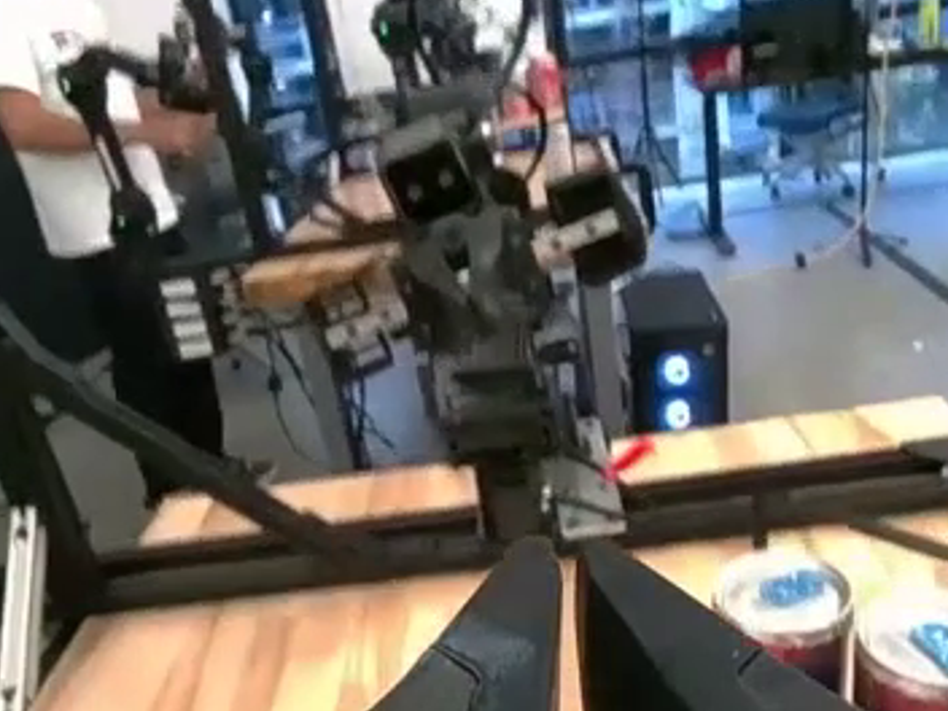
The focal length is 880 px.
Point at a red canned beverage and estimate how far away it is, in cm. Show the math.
Position in the image: (782, 593)
Edges: (727, 566), (843, 636)
Size in pixels = √((843 - 727)² + (636 - 566)²) = 135 px
Actual size ≈ 5.2 cm
Depth = focal length · actual size / size in pixels = 880 · 5.2 / 135 = 33.9 cm
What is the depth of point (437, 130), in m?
0.474
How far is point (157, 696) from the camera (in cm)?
61.4
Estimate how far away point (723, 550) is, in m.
0.664
